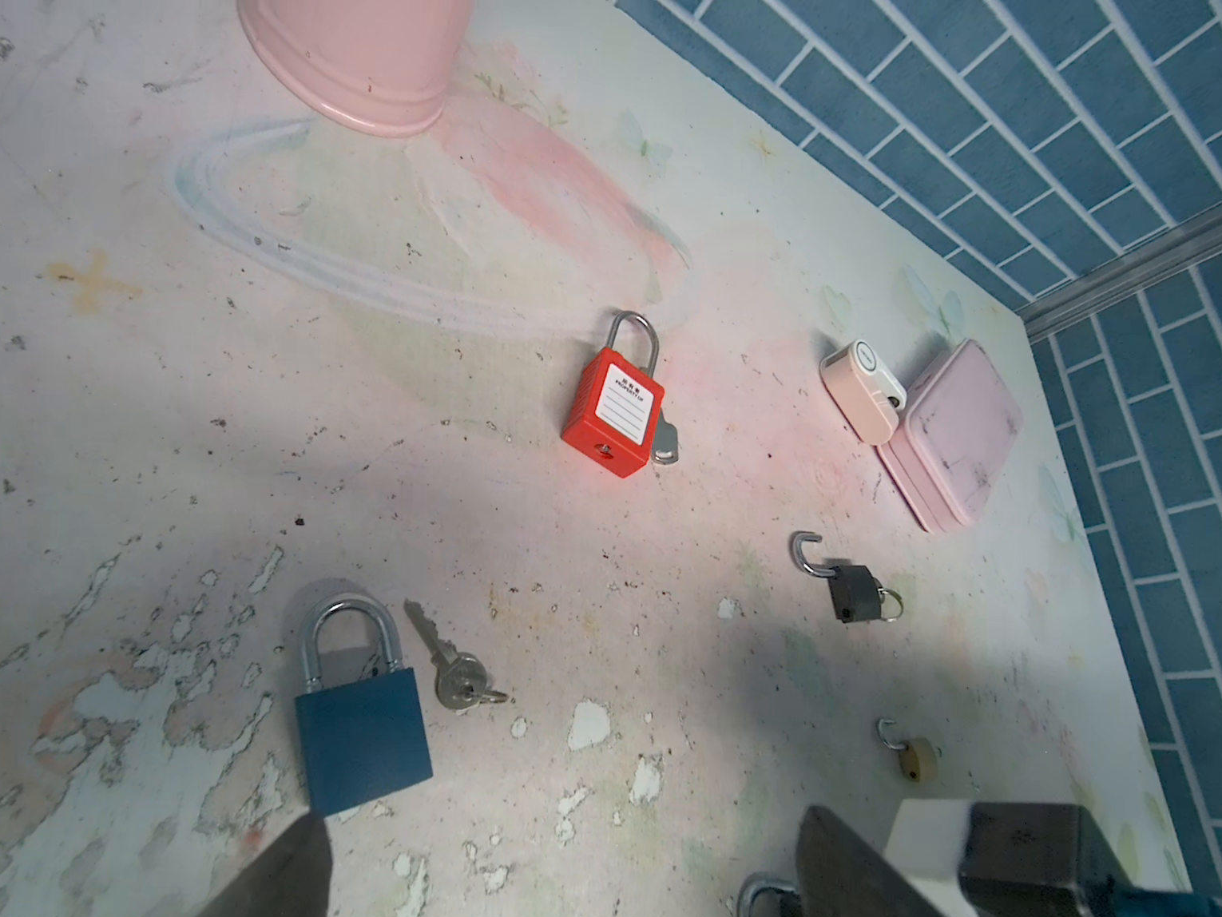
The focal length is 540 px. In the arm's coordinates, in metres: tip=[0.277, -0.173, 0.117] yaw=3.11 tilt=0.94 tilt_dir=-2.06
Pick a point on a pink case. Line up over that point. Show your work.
Pink case: pixel (944, 454)
Going straight down, the gripper lands at: (398, 791)
Gap right in the image: about 0.361 m
Gap up in the image: about 0.187 m
Image right, in the arm's axes = (cos(yaw), sin(yaw)) = (cos(3.11), sin(3.11)) = (-1.000, 0.032)
Image up, in the arm's axes = (-sin(yaw), cos(yaw)) = (-0.032, -1.000)
Move = gap right * image right + gap up * image up = 0.361 * (-1.000, 0.032) + 0.187 * (-0.032, -1.000) = (-0.367, -0.175) m
Target = tip + move = (0.277, -0.173) + (-0.367, -0.175) = (-0.090, -0.348) m
Distance to move = sqrt((-0.367)^2 + (-0.175)^2) = 0.407 m
Lined up to begin with (within 0.02 m)? 0.407 >= 0.02, so no
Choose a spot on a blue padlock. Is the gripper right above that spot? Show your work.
Blue padlock: pixel (359, 724)
Going straight down, the gripper lands at: (398, 791)
Gap right in the image: about -0.014 m
Gap up in the image: about 0.019 m
Image right, in the arm's axes = (cos(yaw), sin(yaw)) = (cos(3.11), sin(3.11)) = (-1.000, 0.032)
Image up, in the arm's axes = (-sin(yaw), cos(yaw)) = (-0.032, -1.000)
Move = gap right * image right + gap up * image up = -0.014 * (-1.000, 0.032) + 0.019 * (-0.032, -1.000) = (0.013, -0.019) m
Target = tip + move = (0.277, -0.173) + (0.013, -0.019) = (0.290, -0.192) m
Distance to move = sqrt(0.013^2 + (-0.019)^2) = 0.023 m
Lined up (within 0.02 m)? 0.023 >= 0.02, so no
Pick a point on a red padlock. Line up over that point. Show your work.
Red padlock: pixel (614, 414)
Going straight down, the gripper lands at: (398, 791)
Gap right in the image: about 0.083 m
Gap up in the image: about 0.146 m
Image right, in the arm's axes = (cos(yaw), sin(yaw)) = (cos(3.11), sin(3.11)) = (-1.000, 0.032)
Image up, in the arm's axes = (-sin(yaw), cos(yaw)) = (-0.032, -1.000)
Move = gap right * image right + gap up * image up = 0.083 * (-1.000, 0.032) + 0.146 * (-0.032, -1.000) = (-0.088, -0.143) m
Target = tip + move = (0.277, -0.173) + (-0.088, -0.143) = (0.189, -0.316) m
Distance to move = sqrt((-0.088)^2 + (-0.143)^2) = 0.168 m
Lined up to begin with (within 0.02 m)? 0.168 >= 0.02, so no
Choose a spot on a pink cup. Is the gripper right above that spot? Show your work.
Pink cup: pixel (359, 54)
Going straight down, the gripper lands at: (398, 791)
Gap right in the image: about -0.045 m
Gap up in the image: about 0.262 m
Image right, in the arm's axes = (cos(yaw), sin(yaw)) = (cos(3.11), sin(3.11)) = (-1.000, 0.032)
Image up, in the arm's axes = (-sin(yaw), cos(yaw)) = (-0.032, -1.000)
Move = gap right * image right + gap up * image up = -0.045 * (-1.000, 0.032) + 0.262 * (-0.032, -1.000) = (0.037, -0.263) m
Target = tip + move = (0.277, -0.173) + (0.037, -0.263) = (0.314, -0.436) m
Distance to move = sqrt(0.037^2 + (-0.263)^2) = 0.266 m
Lined up (within 0.02 m)? 0.266 >= 0.02, so no
